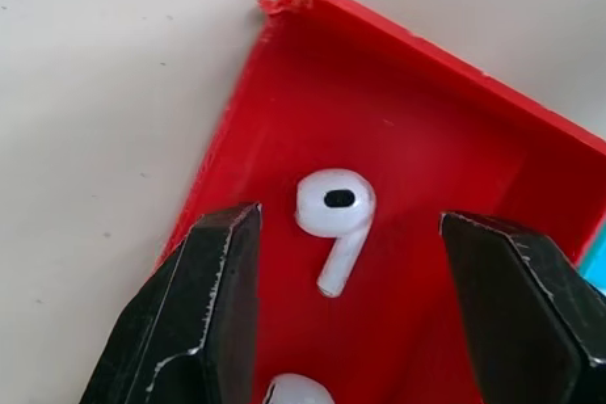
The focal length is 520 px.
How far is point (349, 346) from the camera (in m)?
0.128
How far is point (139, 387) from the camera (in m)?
0.058
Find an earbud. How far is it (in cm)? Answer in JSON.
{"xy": [336, 200], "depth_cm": 11.3}
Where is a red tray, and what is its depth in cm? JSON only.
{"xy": [341, 91], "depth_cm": 11.2}
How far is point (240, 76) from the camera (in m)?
0.110
